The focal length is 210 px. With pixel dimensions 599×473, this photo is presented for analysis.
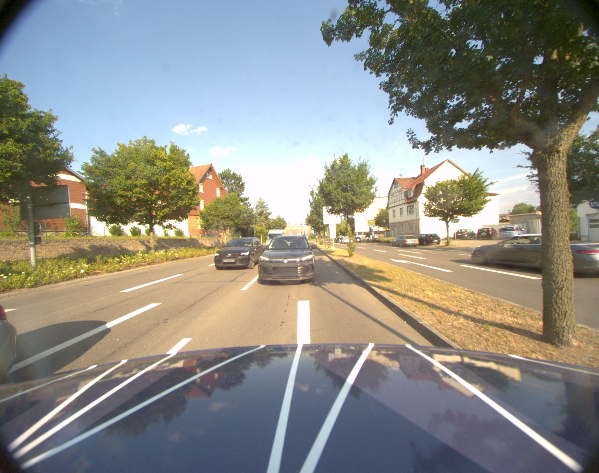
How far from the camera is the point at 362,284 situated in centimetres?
657

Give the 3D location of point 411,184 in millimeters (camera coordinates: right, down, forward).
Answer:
(19555, -9535, 37101)

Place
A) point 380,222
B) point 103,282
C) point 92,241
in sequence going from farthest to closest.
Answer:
1. point 380,222
2. point 92,241
3. point 103,282

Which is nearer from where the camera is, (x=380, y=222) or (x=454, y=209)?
(x=454, y=209)

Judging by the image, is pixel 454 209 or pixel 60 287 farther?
pixel 454 209

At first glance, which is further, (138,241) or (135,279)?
(138,241)

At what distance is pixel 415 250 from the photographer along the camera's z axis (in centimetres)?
1983

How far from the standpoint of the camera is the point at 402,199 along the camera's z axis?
1475 inches

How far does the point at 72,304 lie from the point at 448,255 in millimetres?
19317

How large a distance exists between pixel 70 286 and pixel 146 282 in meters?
2.39

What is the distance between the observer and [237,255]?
10074 millimetres

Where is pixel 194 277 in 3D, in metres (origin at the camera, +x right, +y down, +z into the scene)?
(-4.75, 1.73, 9.39)

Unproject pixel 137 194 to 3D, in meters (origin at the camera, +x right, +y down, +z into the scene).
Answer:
(-9.90, -2.66, 12.76)

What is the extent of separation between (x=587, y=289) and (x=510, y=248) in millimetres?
3359

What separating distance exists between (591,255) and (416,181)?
34.5m

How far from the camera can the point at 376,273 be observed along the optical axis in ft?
27.3

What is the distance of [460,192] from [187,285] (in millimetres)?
23626

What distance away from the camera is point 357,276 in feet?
25.7

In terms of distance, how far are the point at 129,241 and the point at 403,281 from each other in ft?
81.0

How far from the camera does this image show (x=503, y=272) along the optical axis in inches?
327

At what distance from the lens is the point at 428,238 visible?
2498 centimetres

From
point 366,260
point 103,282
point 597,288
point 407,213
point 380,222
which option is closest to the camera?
point 597,288

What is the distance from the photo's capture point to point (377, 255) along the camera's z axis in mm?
16156
